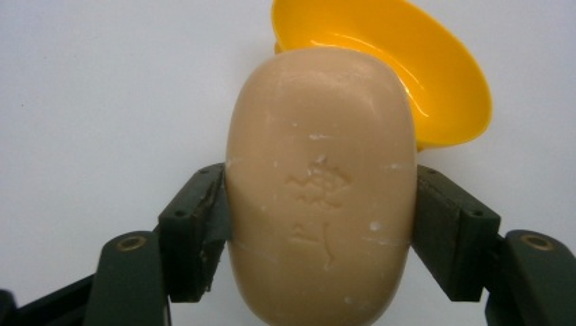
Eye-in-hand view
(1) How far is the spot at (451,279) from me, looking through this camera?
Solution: 2.8 inches.
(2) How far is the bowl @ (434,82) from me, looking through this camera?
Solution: 6.7 inches.
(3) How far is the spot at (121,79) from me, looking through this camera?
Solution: 8.1 inches.
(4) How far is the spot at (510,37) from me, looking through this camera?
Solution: 8.6 inches.
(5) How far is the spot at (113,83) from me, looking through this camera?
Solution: 8.1 inches.
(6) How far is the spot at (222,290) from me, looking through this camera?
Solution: 6.7 inches.
